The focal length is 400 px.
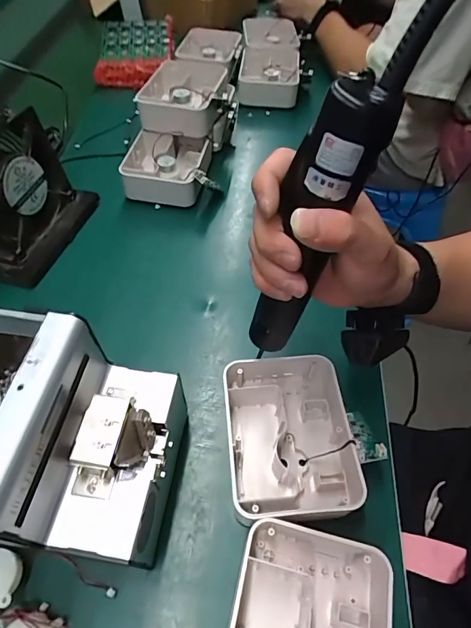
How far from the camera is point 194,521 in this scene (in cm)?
31.9

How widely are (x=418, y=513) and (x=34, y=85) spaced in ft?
2.590

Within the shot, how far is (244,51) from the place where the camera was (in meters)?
0.682

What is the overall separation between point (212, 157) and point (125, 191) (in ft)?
0.485

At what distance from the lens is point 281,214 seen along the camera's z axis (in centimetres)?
25.0

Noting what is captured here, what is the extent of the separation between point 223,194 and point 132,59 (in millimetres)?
357

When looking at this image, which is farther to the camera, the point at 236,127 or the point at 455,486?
the point at 236,127

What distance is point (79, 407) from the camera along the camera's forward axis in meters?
0.286

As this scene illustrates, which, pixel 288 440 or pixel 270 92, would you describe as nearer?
pixel 288 440

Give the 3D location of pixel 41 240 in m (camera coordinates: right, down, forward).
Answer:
(-0.229, -0.087, 0.472)

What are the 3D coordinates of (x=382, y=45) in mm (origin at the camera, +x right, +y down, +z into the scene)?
(219, -400, 595)

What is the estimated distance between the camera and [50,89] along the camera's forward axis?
2.056 feet

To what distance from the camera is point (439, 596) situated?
0.347m

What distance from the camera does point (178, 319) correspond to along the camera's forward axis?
448mm

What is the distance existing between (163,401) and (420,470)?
0.301m

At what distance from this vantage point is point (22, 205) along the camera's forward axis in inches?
17.05

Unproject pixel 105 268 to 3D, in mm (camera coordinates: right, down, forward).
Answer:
(-167, -59, 514)

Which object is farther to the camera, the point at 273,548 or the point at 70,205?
the point at 70,205

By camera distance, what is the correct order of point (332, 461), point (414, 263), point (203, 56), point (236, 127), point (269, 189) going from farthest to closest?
point (203, 56) → point (236, 127) → point (332, 461) → point (414, 263) → point (269, 189)

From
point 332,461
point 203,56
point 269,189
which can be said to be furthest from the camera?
point 203,56

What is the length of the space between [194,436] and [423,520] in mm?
240

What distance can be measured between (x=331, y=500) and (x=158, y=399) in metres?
0.163

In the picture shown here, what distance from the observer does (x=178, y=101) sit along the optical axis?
0.536 m
